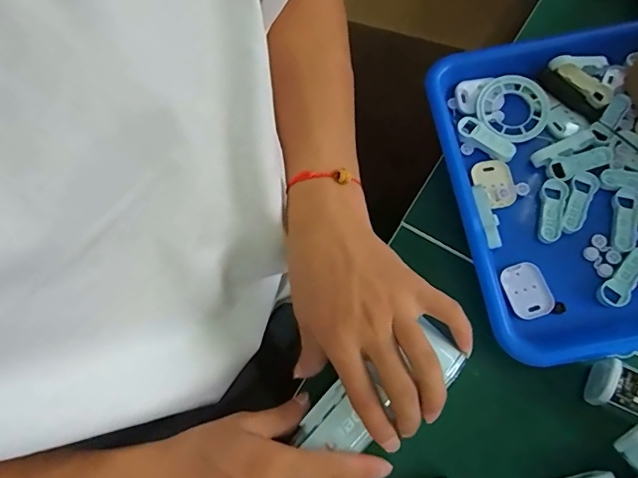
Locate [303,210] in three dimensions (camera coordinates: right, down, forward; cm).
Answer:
(-1.0, -1.8, 29.8)

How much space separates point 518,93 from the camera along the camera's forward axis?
0.392m

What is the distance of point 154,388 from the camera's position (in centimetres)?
29.7

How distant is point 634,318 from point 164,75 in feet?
1.097

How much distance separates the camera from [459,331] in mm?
291

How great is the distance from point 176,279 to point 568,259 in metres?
0.281

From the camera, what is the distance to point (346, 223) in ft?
0.956

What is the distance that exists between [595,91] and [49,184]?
0.397 metres

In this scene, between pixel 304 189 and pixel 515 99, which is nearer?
pixel 304 189

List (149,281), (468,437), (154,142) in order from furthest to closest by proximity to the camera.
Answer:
(468,437), (149,281), (154,142)

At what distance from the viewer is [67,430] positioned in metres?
0.261

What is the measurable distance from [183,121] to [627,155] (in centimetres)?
33.6

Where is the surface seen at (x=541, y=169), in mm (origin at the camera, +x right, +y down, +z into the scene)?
(176, -55, 373)

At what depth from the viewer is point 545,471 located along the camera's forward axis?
30.9 centimetres

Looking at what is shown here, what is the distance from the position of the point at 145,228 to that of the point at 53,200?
0.170ft

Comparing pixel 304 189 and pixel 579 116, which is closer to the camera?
pixel 304 189

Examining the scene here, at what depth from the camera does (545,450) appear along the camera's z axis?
31.5 centimetres

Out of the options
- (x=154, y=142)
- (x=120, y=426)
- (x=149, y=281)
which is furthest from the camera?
(x=120, y=426)

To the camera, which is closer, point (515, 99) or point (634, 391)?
point (634, 391)

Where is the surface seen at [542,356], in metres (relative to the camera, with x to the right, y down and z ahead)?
(0.147, 0.078, 0.310)

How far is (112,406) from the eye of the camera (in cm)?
27.9

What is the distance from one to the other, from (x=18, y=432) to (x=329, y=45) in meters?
0.293

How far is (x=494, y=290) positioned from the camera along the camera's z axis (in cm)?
32.8
